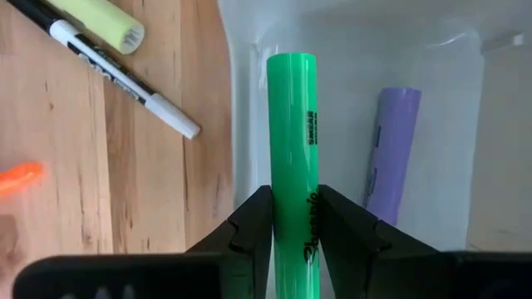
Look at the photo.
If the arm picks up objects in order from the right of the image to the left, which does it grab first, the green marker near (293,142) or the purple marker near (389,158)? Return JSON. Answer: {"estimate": "the purple marker"}
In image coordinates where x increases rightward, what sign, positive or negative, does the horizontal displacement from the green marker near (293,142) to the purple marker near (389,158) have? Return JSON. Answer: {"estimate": "positive"}
